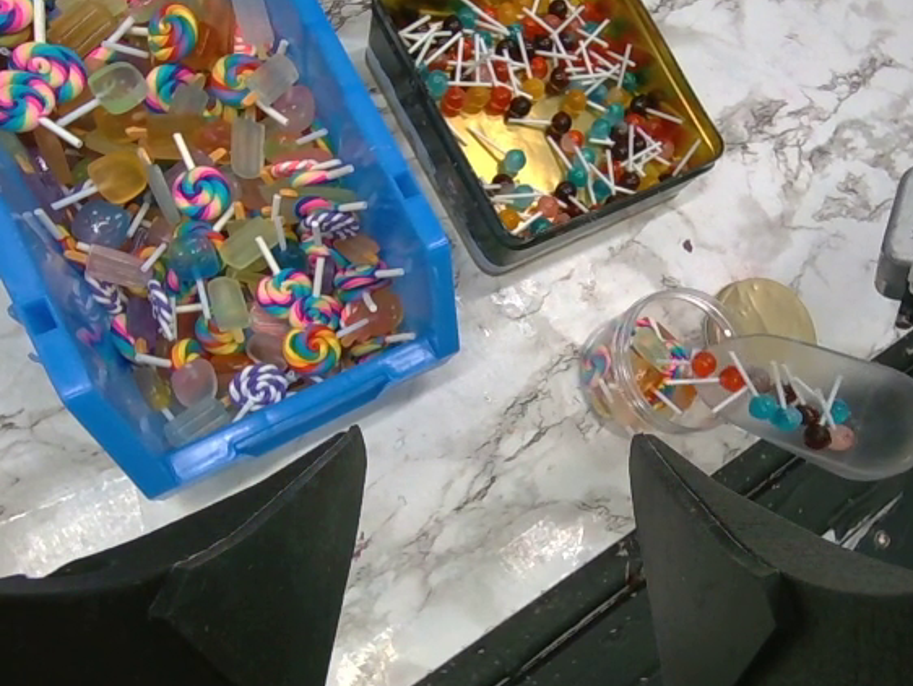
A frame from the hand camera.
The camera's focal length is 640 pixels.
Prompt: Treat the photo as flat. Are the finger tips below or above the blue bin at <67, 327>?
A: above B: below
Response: B

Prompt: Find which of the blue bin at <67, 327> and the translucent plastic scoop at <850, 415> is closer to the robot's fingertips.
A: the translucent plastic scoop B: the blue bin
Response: B

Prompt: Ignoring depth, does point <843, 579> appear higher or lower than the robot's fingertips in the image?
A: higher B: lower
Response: B

